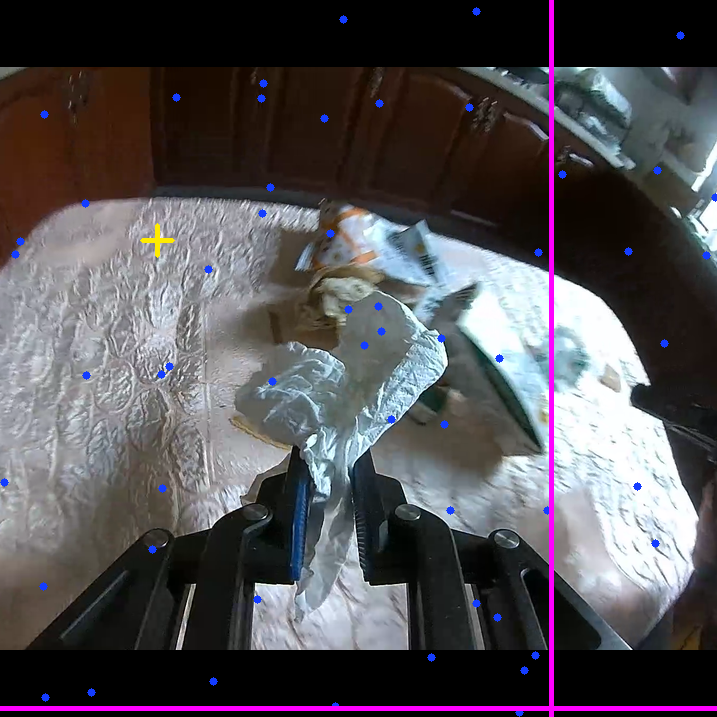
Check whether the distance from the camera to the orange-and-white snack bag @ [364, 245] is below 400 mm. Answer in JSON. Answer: {"answer": true}
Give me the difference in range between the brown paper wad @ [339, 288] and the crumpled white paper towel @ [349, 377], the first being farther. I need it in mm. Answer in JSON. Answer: {"answer_mm": 85}
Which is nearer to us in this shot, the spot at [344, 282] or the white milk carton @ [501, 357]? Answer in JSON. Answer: {"answer": "white milk carton @ [501, 357]"}
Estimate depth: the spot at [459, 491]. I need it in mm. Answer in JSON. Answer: {"answer_mm": 191}
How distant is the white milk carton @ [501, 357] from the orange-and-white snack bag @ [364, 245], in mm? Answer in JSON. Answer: {"answer_mm": 139}
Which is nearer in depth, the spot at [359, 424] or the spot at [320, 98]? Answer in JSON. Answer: {"answer": "spot at [359, 424]"}
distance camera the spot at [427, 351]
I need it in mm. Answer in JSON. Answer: {"answer_mm": 127}
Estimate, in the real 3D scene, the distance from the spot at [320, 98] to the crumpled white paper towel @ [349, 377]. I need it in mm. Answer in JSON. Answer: {"answer_mm": 1148}
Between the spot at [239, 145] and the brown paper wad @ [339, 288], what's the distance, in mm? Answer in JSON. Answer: {"answer_mm": 1109}
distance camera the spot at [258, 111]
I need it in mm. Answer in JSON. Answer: {"answer_mm": 840}
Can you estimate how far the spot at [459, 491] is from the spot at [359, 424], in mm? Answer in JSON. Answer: {"answer_mm": 120}
